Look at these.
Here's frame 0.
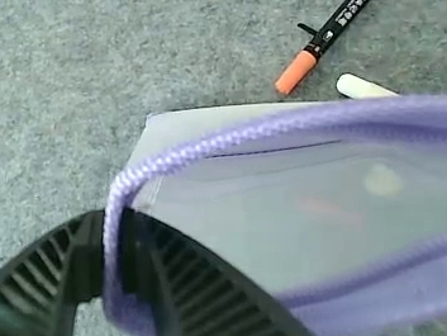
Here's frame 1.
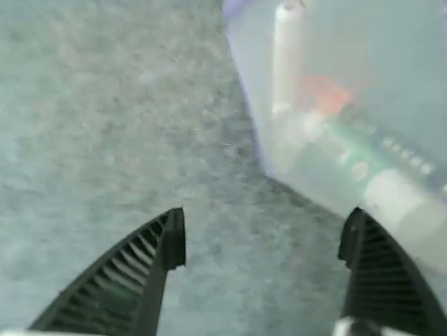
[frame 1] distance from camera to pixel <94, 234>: 24.1 centimeters
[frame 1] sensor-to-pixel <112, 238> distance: 24.0 centimeters
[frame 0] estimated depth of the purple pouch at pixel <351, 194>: 25.0 centimeters
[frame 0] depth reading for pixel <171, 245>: 12.1 centimeters
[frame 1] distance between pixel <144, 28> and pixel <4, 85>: 10.1 centimeters
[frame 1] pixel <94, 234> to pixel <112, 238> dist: 1.2 centimeters
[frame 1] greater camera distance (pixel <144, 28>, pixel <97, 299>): Pixel <144, 28>
